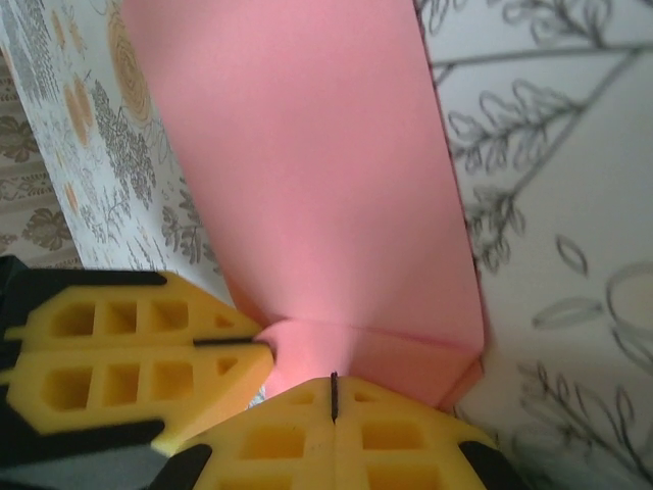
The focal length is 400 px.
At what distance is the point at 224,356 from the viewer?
111 millimetres

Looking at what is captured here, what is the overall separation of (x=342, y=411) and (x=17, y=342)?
83 mm

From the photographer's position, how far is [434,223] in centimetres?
6.3

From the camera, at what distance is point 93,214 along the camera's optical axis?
1.125 ft

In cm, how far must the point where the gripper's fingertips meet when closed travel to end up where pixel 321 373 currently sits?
1.1

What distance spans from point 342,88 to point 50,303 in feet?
0.314

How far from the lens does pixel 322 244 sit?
87 mm

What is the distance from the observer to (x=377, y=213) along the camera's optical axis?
0.072 metres

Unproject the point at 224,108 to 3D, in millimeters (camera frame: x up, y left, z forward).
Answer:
(34, 26, 99)

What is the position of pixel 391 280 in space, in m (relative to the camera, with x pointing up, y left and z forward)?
(-0.007, -0.011, 0.074)

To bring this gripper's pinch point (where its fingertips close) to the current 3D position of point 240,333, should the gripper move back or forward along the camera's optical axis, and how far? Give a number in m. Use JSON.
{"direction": "forward", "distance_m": 0.025}

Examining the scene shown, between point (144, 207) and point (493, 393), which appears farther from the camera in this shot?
point (144, 207)

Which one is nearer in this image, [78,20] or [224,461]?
[224,461]

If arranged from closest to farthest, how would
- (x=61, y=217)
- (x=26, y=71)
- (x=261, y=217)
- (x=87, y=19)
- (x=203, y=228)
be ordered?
(x=261, y=217) < (x=203, y=228) < (x=87, y=19) < (x=26, y=71) < (x=61, y=217)

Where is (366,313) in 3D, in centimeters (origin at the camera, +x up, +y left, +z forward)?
(-1.4, -0.8, 8.3)

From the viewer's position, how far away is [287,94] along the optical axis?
8.0cm

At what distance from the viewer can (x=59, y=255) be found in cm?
63.7

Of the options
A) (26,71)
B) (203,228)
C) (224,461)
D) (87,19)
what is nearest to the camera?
(224,461)

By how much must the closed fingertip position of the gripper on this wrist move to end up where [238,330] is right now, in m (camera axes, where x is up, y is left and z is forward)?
(0.010, 0.028, 0.026)

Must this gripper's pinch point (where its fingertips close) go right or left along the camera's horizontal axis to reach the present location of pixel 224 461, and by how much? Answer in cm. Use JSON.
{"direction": "left", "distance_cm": 1.7}

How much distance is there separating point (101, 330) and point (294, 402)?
0.202 ft

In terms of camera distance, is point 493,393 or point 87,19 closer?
point 493,393

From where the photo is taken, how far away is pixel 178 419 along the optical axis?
97 mm

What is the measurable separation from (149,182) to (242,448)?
14.6 centimetres

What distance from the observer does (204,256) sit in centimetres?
15.3

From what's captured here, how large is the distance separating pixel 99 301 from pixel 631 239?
12.0cm

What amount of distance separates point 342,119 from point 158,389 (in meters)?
0.082
